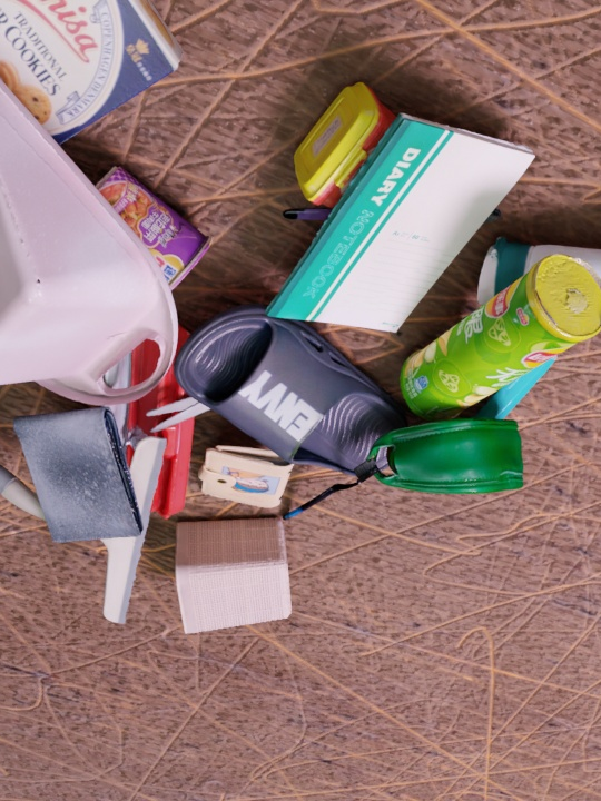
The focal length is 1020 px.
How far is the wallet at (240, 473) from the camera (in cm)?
99.0
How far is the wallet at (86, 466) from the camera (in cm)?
88.7
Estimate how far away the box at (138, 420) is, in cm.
93.9
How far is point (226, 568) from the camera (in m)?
1.01
